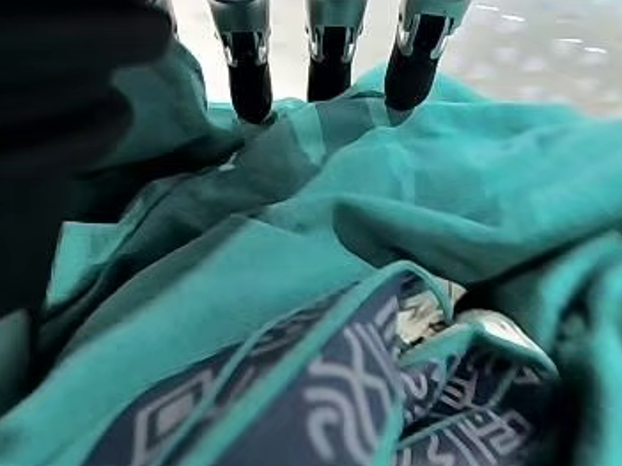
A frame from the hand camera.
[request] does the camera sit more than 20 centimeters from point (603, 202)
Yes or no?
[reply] no
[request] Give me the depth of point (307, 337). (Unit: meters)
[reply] ~0.068 meters
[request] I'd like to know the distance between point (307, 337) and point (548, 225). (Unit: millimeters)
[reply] ~54 millimeters
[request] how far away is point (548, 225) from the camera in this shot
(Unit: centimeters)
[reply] ~9.9 centimeters
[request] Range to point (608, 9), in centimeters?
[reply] ~19.5 centimeters
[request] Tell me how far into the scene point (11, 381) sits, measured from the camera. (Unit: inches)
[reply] ~2.9 inches
